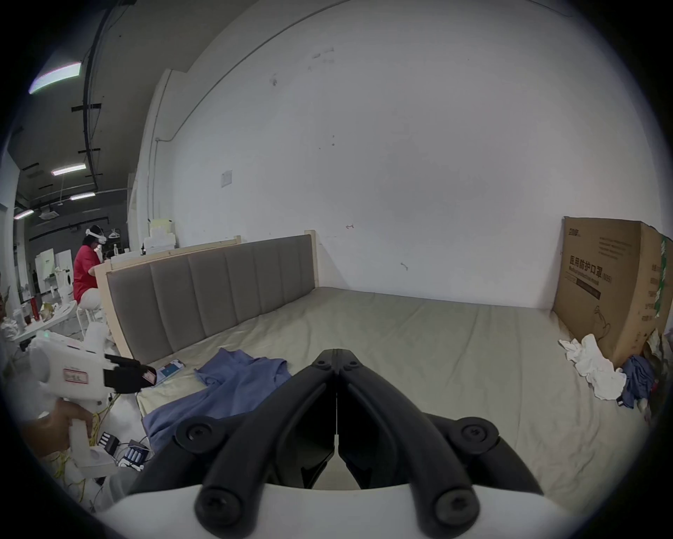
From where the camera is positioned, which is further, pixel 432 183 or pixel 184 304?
pixel 432 183

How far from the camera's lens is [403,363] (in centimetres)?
53.3

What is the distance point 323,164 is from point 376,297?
0.903 meters

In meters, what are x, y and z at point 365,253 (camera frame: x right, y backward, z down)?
(0.176, -1.188, -0.099)

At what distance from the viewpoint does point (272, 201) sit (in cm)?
147.4

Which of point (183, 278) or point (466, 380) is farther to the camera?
point (183, 278)

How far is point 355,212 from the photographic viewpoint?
3.809 feet

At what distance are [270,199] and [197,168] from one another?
1695mm

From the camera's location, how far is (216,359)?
55.0 cm

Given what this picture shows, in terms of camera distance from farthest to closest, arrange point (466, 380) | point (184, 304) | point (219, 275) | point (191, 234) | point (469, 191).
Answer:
point (191, 234) > point (469, 191) > point (219, 275) > point (184, 304) > point (466, 380)

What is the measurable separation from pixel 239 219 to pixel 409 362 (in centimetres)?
182.5

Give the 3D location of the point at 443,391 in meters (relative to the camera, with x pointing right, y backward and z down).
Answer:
(0.269, -0.395, 0.303)

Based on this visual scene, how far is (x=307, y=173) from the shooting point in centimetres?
126.2

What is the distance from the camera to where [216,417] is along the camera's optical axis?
0.329 m

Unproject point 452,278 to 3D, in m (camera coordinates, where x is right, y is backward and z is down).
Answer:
(0.620, -0.950, 0.043)

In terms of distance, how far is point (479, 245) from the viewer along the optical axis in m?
0.842

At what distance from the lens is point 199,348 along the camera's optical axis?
1.985 ft

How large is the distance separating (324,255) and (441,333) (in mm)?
892

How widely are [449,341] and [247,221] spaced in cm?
176.2

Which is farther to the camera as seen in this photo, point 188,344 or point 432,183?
point 432,183

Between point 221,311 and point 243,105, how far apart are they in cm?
200.2

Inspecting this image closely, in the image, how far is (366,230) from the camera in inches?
45.30

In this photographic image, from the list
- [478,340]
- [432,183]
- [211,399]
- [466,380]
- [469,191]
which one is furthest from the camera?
[432,183]
